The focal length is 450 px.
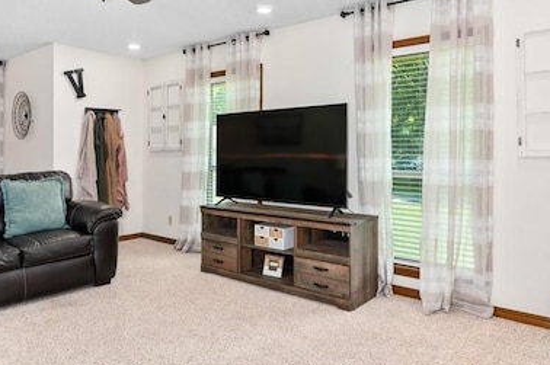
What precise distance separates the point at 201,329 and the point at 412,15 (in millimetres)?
2950

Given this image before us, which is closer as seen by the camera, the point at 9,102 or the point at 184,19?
the point at 184,19

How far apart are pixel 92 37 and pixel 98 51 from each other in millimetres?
690

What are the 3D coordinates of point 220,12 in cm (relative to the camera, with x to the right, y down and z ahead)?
(-51, -158, 406)

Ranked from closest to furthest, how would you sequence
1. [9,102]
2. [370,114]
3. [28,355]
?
[28,355]
[370,114]
[9,102]

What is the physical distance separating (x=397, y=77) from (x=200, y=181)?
2.44 meters

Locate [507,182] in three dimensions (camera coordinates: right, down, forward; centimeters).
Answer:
(166, -1, 337)

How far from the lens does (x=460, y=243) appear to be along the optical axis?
352 cm

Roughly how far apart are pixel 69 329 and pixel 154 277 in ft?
4.33

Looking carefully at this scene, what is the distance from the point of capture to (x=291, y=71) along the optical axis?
14.6 ft

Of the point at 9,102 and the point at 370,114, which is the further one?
the point at 9,102

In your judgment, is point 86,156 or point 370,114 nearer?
point 370,114

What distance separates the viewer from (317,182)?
3941mm

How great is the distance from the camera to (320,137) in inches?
154

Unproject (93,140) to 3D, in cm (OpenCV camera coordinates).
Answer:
(-222, -52, 536)

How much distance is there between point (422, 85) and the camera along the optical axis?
3.75 metres

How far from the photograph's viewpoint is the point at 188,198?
5.18 m

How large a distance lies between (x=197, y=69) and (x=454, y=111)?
9.68ft

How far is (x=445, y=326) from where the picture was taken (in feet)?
10.5

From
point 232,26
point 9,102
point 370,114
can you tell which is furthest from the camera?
point 9,102

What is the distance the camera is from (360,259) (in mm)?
3588

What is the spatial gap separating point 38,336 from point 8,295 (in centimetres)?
65

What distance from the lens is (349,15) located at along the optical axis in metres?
4.00
